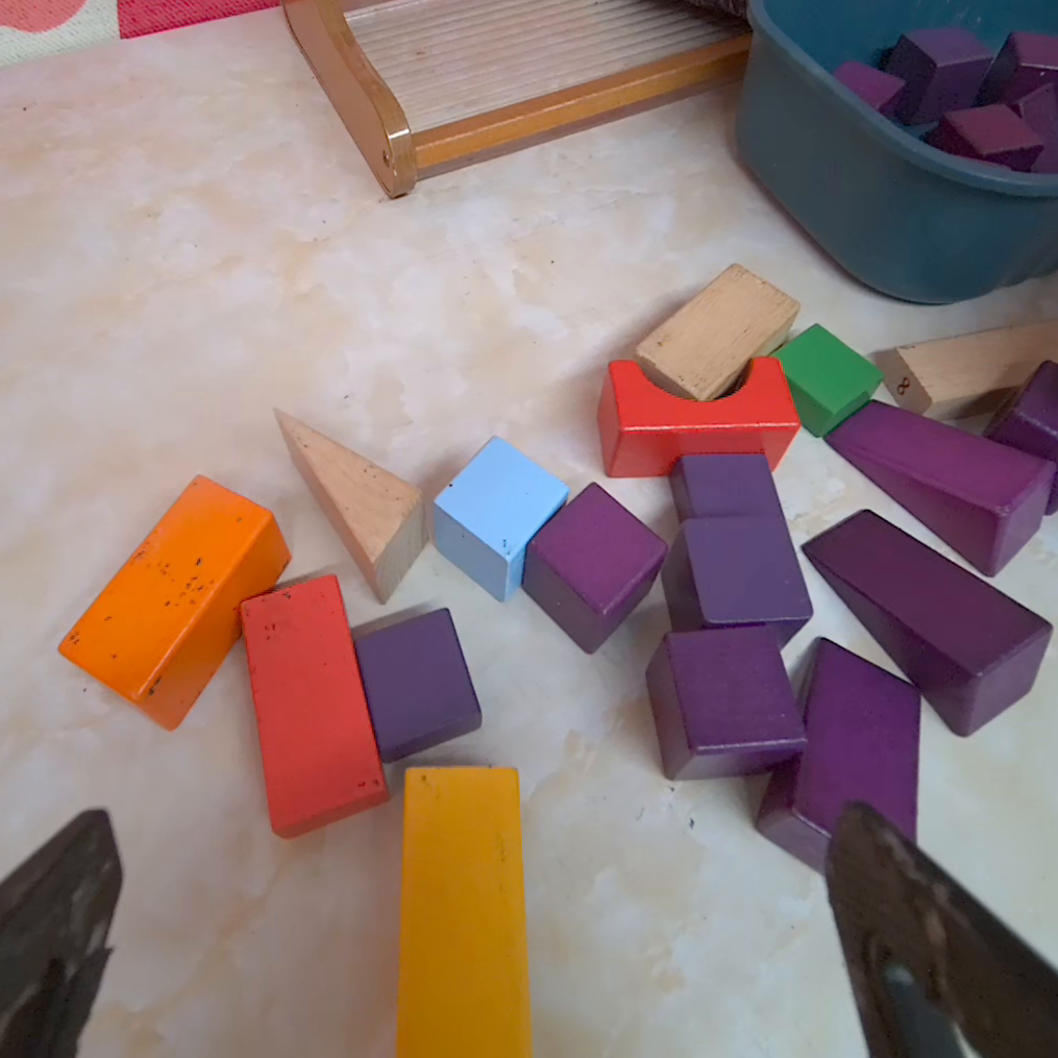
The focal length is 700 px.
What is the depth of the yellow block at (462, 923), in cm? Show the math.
Real size ≈ 2.8 cm
Edges: (401, 923), (525, 923)
Apparent size = 525 − 401 = 124 px
Depth = focal length × real size ÷ apparent size = 700 × 2.8 ÷ 124 = 15.8 cm
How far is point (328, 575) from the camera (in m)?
0.21
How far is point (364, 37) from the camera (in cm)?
41.2
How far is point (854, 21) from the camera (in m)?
0.33
